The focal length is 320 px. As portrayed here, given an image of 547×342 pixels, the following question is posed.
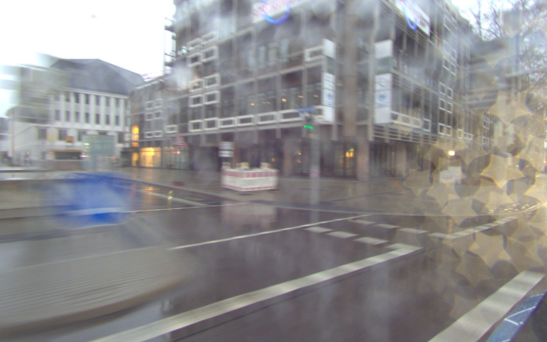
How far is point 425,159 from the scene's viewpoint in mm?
35438

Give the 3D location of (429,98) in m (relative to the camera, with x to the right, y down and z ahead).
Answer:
(15.87, -7.13, 32.88)

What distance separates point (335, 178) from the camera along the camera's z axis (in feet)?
81.0

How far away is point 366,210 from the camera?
1086cm

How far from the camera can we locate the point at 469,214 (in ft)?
34.7

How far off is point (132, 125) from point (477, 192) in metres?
48.5

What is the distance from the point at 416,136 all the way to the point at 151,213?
2749cm

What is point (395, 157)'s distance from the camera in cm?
3511

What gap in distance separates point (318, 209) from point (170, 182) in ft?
37.3

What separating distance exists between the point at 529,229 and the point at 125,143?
52324 millimetres

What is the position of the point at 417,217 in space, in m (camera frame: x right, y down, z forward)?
(4.25, 1.32, 9.63)

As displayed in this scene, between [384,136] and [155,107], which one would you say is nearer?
[384,136]

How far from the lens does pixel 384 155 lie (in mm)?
38608

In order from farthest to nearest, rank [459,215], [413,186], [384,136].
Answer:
[384,136]
[413,186]
[459,215]

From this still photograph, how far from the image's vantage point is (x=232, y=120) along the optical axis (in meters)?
29.8

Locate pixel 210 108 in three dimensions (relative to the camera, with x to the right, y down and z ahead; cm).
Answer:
(-737, -699, 3664)

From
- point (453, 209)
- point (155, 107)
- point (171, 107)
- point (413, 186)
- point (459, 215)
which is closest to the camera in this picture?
point (459, 215)

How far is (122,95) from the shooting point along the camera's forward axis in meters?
59.1

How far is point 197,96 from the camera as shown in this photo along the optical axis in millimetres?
33584

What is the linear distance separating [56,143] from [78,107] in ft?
23.3

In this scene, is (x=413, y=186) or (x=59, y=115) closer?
(x=413, y=186)

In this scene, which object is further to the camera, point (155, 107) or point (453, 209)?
point (155, 107)

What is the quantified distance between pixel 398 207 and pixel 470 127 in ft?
122
